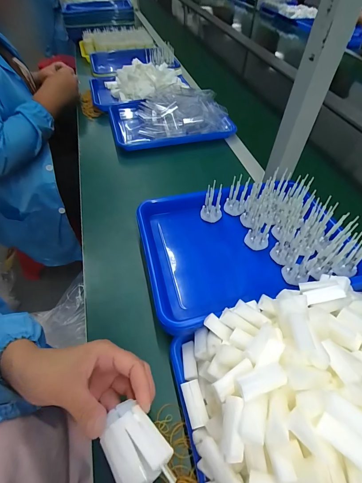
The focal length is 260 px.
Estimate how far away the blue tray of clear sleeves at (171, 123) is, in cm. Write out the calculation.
Opposite edges: (111, 126), (226, 110)
Physical size: about 33.3 cm
Size in pixels = sqrt((226 - 111)^2 + (126 - 110)^2) = 116 px
Distance from the camera = focal length * physical size / size in pixels = 260 * 33.3 / 116 = 74.6 cm
